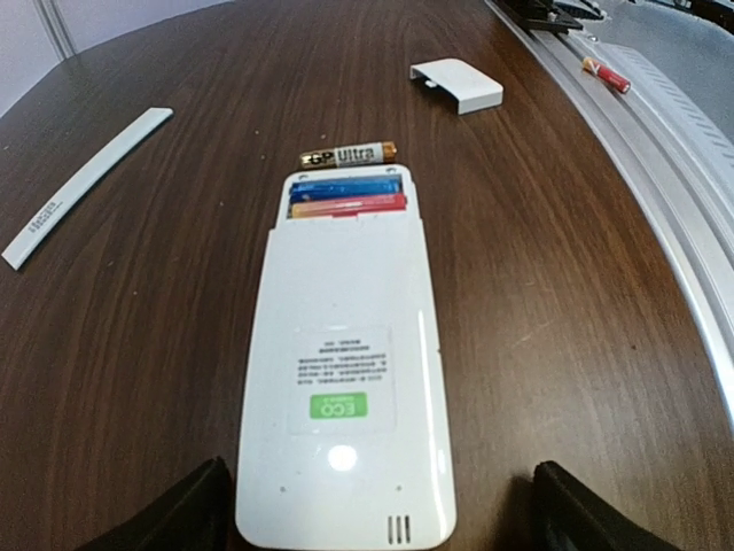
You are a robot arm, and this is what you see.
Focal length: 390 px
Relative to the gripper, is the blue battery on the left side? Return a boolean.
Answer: True
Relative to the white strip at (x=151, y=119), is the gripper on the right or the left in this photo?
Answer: Right.
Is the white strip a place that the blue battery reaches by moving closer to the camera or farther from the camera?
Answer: Farther.
